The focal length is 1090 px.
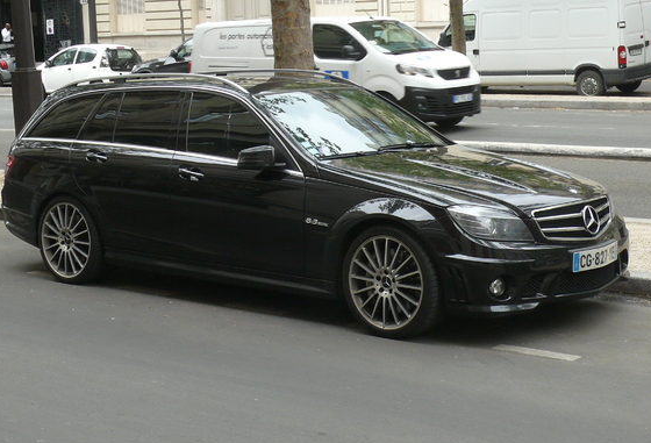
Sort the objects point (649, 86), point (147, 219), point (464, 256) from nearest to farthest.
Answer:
point (464, 256), point (147, 219), point (649, 86)

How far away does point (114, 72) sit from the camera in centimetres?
2911

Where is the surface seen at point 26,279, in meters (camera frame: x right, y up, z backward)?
(-2.28, -0.44, -8.30)

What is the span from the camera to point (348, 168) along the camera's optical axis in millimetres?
6638

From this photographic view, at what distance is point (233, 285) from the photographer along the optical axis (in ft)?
24.6

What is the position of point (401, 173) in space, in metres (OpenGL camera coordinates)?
(0.45, 0.28, -6.51)

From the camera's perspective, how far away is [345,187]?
6490 mm

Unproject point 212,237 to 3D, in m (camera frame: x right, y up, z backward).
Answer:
(-0.74, -0.11, -7.13)

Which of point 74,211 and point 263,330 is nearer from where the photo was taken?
point 263,330

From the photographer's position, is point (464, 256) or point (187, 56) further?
point (187, 56)

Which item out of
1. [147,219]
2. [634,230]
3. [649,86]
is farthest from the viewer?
[649,86]

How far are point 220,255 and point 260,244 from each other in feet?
1.21

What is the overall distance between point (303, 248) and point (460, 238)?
108 centimetres

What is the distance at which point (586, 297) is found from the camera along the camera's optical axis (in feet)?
21.1

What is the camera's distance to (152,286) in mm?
8008

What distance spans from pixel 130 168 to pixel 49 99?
1.48 metres

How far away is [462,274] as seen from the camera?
6.08 metres

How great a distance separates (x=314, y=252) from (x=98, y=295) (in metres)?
1.91

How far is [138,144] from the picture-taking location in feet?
25.1

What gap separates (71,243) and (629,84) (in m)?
19.4

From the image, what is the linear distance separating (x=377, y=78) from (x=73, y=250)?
10.5 metres

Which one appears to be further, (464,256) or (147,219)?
(147,219)

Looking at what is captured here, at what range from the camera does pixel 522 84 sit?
84.0ft
